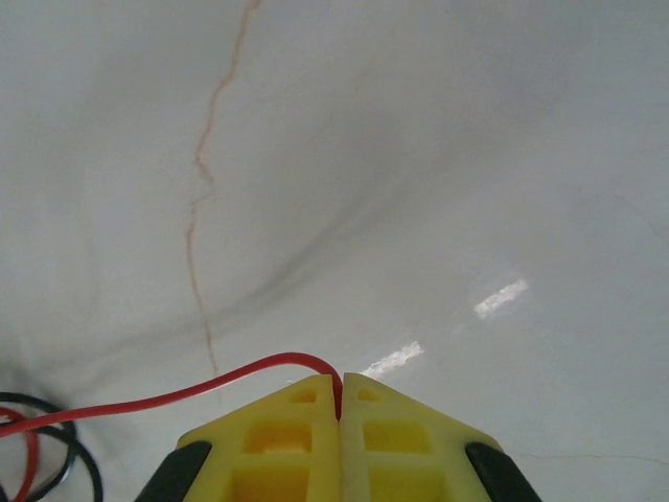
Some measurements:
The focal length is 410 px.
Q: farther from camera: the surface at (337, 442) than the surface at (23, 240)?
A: no
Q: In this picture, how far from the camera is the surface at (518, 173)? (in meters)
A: 0.127 m
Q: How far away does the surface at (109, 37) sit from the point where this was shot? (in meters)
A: 0.119 m
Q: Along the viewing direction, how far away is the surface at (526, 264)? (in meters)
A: 0.134 m
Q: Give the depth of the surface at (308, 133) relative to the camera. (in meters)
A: 0.125 m
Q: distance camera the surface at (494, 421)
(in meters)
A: 0.149 m
